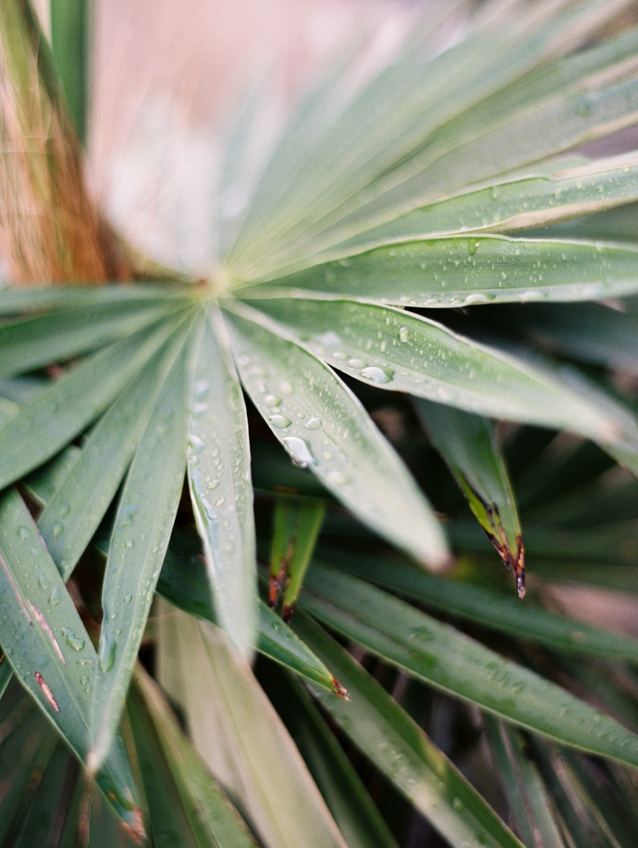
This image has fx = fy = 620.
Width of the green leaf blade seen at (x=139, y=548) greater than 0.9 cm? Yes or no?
yes

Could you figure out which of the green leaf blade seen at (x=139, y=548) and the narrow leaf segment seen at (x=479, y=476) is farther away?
the narrow leaf segment

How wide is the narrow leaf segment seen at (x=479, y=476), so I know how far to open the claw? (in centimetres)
2.2 cm

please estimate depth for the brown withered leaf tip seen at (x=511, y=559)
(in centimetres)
25.3 cm

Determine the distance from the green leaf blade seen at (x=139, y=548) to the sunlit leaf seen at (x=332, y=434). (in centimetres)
8.7 cm

